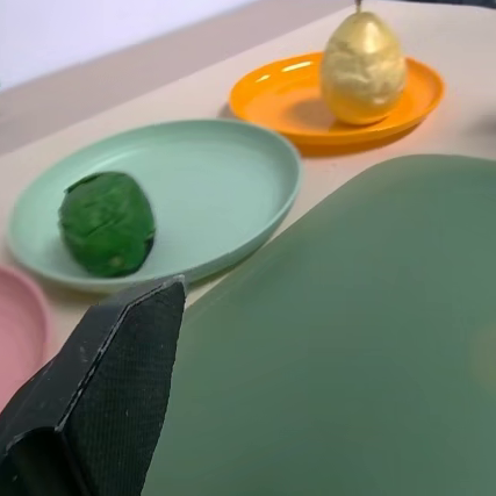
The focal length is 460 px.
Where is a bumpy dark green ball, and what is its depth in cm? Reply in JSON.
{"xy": [108, 227], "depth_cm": 25.2}
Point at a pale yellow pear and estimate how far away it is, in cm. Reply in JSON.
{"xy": [364, 64], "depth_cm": 35.2}
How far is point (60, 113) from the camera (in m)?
0.493
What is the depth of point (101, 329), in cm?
6.9
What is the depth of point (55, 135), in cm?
44.8
